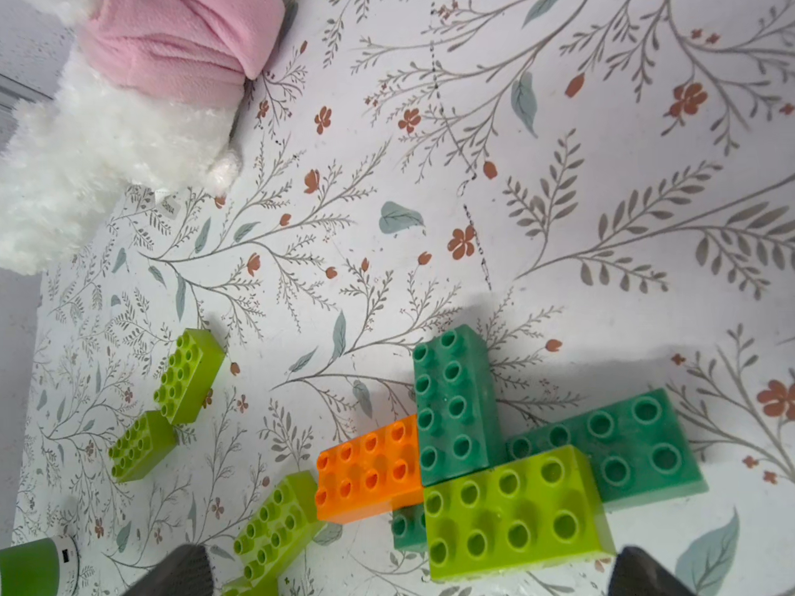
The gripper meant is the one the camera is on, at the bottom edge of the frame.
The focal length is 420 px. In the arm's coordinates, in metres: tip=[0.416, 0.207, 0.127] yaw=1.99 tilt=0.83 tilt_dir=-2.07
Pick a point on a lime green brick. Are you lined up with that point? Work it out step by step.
Lime green brick: pixel (517, 515)
Where the gripper would land if lowered straight down: (509, 518)
Gap right in the picture ~ 0.001 m
Gap up in the picture ~ 0.001 m
Picture right, in the arm's axes = (cos(yaw), sin(yaw)) = (cos(1.99), sin(1.99)) = (-0.407, 0.913)
Picture up, in the arm's axes = (-sin(yaw), cos(yaw)) = (-0.913, -0.407)
Move = gap right * picture right + gap up * picture up = 0.001 * (-0.407, 0.913) + 0.001 * (-0.913, -0.407) = (-0.001, 0.001) m
Target = tip + move = (0.416, 0.207) + (-0.001, 0.001) = (0.415, 0.208) m
Length of the move = sqrt((-0.001)**2 + 0.001**2) = 0.001 m
Lined up (within 0.02 m)? 0.001 < 0.02, so yes
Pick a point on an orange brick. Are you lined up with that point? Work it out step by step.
Orange brick: pixel (367, 468)
Where the gripper would land if lowered straight down: (509, 518)
Gap right in the picture ~ -0.075 m
Gap up in the picture ~ 0.008 m
Picture right, in the arm's axes = (cos(yaw), sin(yaw)) = (cos(1.99), sin(1.99)) = (-0.407, 0.913)
Picture up, in the arm's axes = (-sin(yaw), cos(yaw)) = (-0.913, -0.407)
Move = gap right * picture right + gap up * picture up = -0.075 * (-0.407, 0.913) + 0.008 * (-0.913, -0.407) = (0.023, -0.072) m
Target = tip + move = (0.416, 0.207) + (0.023, -0.072) = (0.439, 0.135) m
Length of the move = sqrt(0.023**2 + (-0.072)**2) = 0.076 m
Lined up (within 0.02 m)? 0.076 >= 0.02, so no
